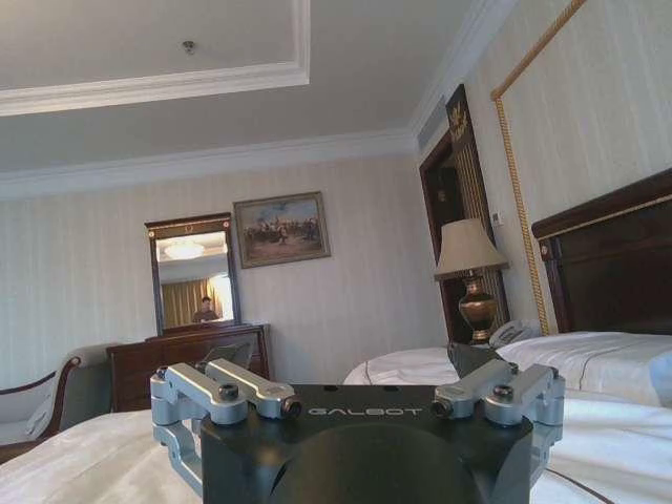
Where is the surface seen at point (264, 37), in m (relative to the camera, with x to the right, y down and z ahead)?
(-0.385, -1.270, 2.378)

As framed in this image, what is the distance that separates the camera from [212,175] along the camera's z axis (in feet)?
11.536

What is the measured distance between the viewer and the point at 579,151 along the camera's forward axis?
1.626 m

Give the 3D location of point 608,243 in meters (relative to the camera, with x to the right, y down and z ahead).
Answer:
(1.014, -0.044, 1.485)

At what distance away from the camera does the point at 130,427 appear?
1287 mm

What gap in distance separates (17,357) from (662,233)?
4.087m

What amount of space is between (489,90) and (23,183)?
3.645 metres

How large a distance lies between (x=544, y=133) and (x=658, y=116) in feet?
1.904

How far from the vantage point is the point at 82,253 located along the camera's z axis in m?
3.355

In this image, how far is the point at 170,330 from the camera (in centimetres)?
329.4

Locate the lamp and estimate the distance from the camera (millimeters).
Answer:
(470, 268), 2165 millimeters

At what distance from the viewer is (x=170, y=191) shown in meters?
3.475

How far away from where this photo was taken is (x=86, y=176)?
345.0 cm

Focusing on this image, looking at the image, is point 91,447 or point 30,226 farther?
point 30,226

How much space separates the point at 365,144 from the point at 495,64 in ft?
5.178

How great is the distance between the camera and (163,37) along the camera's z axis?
88.98 inches

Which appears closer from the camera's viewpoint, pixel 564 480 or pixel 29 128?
pixel 564 480
